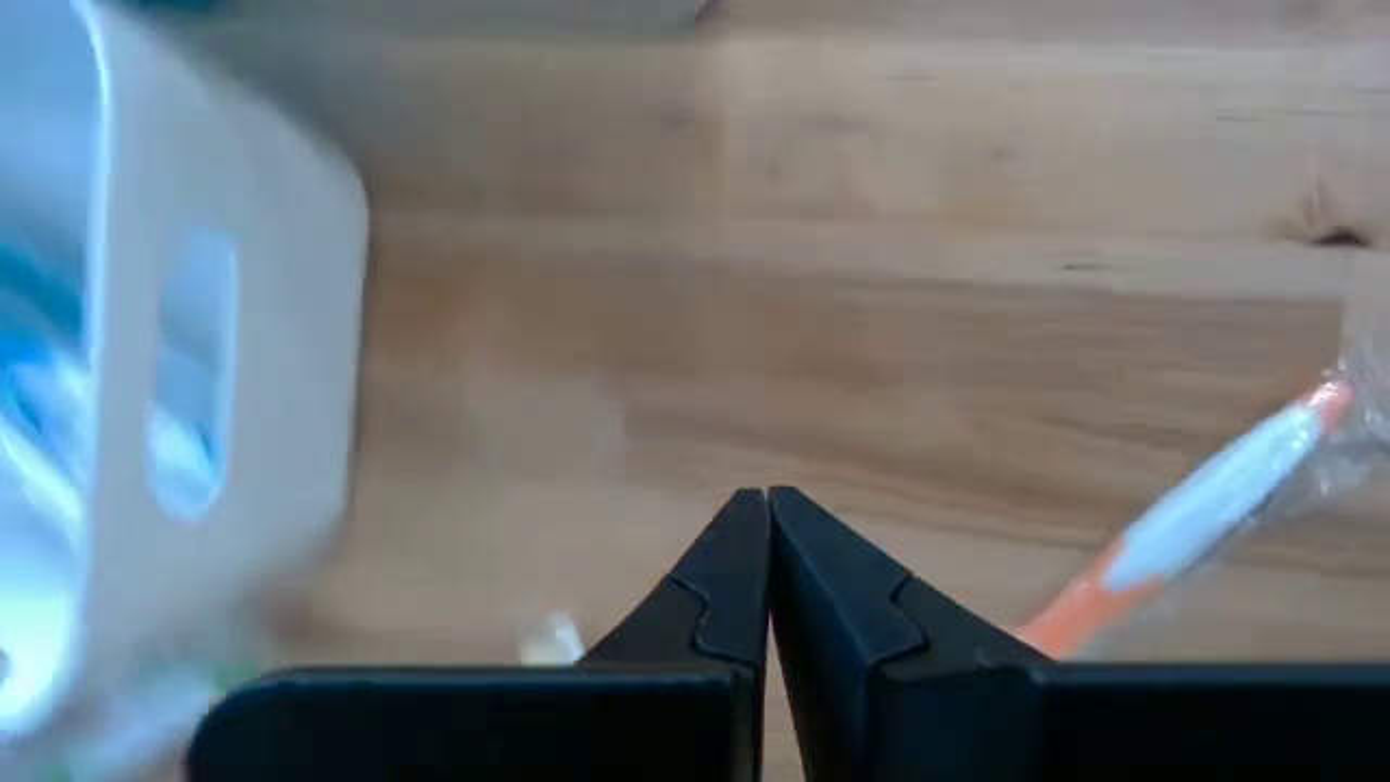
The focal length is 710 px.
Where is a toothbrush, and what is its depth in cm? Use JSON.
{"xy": [1204, 509], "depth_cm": 16.3}
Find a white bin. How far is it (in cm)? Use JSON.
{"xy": [166, 183], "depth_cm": 12.8}
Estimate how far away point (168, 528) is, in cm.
13.7
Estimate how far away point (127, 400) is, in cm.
12.5
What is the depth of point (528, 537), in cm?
19.5
